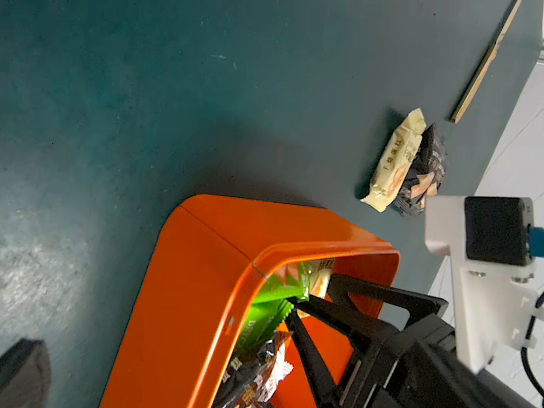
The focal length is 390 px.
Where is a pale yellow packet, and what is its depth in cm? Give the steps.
Position in the image: (401, 151)
Edges: (373, 207), (420, 110)
Apparent size = sqrt((420 - 373)^2 + (207 - 110)^2) = 108 px
Actual size ≈ 9.0 cm
Distance from the camera = focal length * actual size / apparent size = 390 * 9.0 / 108 = 32.5 cm
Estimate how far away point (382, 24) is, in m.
0.27
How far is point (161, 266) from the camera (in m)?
0.18
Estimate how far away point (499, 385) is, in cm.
20.2
